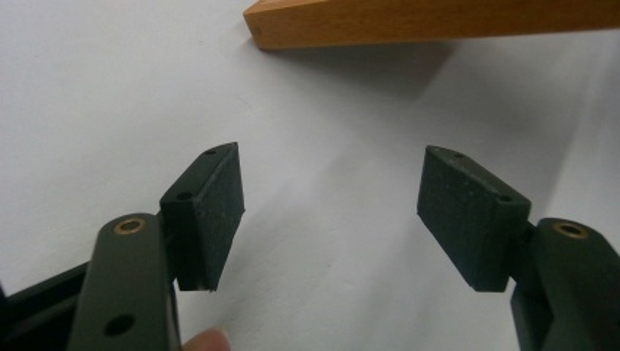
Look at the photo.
whether the surface at 252,272 is farther from the viewer than the surface at 214,220
Yes.
Is the surface at 234,315 further back in the scene than the surface at 127,139?
No.
What's the range from the camera to the surface at 427,255? Roughly is fine.
~13 centimetres.
Camera distance of the surface at 326,233? Roughly is fine.
~13 centimetres.
i need the depth for the surface at 103,130
Roughly is fine.
~14 centimetres.
